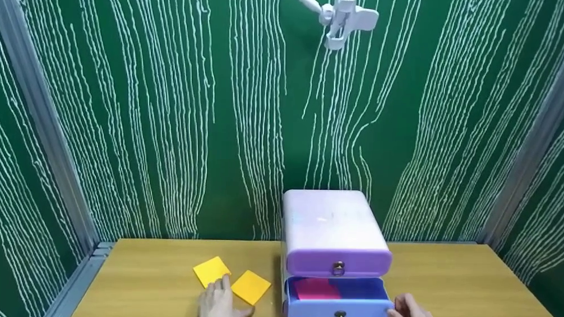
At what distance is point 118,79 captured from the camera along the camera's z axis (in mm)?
639

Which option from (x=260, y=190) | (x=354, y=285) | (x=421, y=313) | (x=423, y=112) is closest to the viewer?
(x=421, y=313)

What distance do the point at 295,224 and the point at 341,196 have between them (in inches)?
5.64

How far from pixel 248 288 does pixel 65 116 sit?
60.5 cm

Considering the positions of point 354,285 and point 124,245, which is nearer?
point 354,285

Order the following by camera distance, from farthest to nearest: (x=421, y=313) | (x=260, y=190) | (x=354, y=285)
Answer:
(x=260, y=190), (x=354, y=285), (x=421, y=313)

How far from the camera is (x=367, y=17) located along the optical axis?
47.6cm

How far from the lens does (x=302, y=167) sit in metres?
0.782

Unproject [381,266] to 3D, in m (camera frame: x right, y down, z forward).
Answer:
(0.188, 0.206, 0.573)

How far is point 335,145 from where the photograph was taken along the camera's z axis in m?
0.753

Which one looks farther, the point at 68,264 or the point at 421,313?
the point at 68,264

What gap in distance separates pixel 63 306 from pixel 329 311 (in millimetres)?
634

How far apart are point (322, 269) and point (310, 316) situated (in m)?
0.094

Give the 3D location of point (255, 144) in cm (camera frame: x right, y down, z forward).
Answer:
(-6.6, -3.5, 73.3)

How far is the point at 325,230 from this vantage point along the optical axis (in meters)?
0.593

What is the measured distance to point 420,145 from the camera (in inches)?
30.63

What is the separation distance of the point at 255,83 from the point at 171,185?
36.0 cm

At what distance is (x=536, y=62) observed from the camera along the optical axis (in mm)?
705

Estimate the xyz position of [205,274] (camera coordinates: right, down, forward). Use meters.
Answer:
(-0.198, 0.301, 0.747)

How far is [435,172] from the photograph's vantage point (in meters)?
0.831

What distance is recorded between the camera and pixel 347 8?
43.5 centimetres

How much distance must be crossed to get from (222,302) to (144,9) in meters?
0.616
